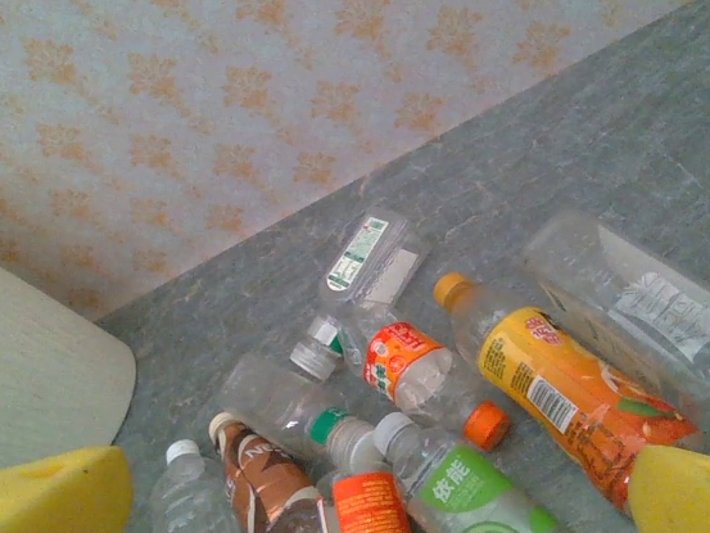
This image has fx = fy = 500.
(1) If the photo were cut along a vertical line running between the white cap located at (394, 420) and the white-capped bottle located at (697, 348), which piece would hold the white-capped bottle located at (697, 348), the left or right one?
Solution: right
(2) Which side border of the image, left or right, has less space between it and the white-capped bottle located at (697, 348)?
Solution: right
